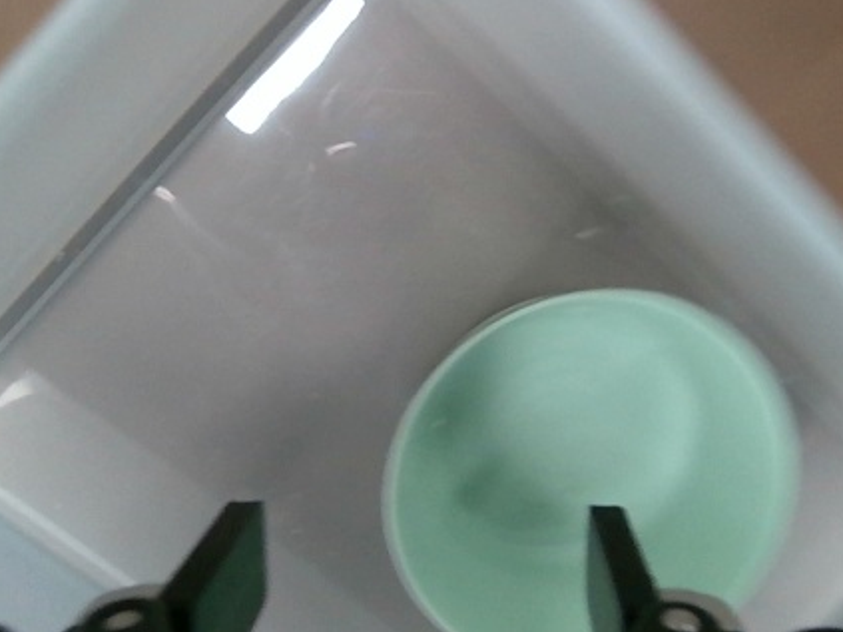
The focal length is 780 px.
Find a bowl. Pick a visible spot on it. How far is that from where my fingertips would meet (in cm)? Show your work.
Where the fingertips would meet: pixel (426, 536), depth: about 16.4 cm
Bowl: pixel (588, 477), depth: about 27.6 cm
Forward = object depth - fingertip depth = 27.6 - 16.4 = 11.2 cm
Right of the fingertips: about 5.1 cm
Down from the fingertips: about 2.1 cm
Distance = sqrt(forward^2 + right^2 + down^2) = sqrt(11.2^2 + 5.1^2 + 2.1^2) = 12.5 cm
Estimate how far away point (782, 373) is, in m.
0.28
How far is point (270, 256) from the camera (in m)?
0.25
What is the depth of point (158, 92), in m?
0.20
